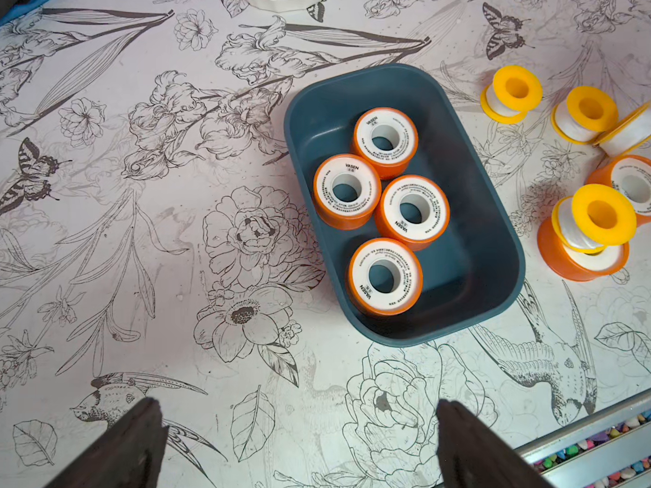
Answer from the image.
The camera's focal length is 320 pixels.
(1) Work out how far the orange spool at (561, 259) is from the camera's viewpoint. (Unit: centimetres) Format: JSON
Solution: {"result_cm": 31.4}
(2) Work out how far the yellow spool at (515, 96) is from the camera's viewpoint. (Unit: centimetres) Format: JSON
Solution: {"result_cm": 37.7}
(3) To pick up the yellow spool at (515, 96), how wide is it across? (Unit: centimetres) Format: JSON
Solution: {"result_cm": 5.2}
